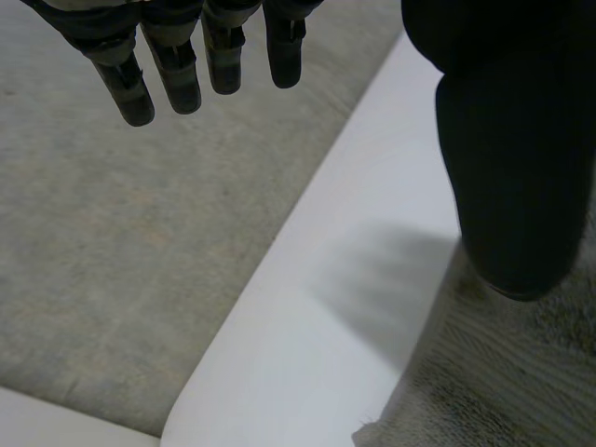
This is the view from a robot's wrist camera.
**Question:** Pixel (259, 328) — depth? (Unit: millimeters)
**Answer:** Pixel (259, 328) is at a depth of 431 millimeters.

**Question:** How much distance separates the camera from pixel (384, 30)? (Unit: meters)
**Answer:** The estimated depth of pixel (384, 30) from the camera is 0.565 meters.

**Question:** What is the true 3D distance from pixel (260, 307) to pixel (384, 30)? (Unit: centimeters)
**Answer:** The straight-line distance between pixel (260, 307) and pixel (384, 30) is 45.9 centimeters.

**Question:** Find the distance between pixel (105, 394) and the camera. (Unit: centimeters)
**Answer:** Pixel (105, 394) sits 50.9 centimeters from the camera.

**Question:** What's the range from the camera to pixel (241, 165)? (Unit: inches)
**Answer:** The range from the camera to pixel (241, 165) is 20.6 inches.

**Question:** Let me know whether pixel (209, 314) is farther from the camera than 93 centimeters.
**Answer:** nope

